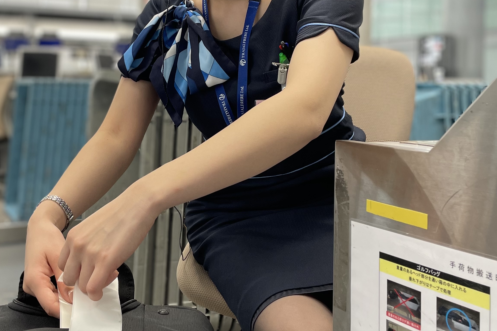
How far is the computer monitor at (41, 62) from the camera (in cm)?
543.4
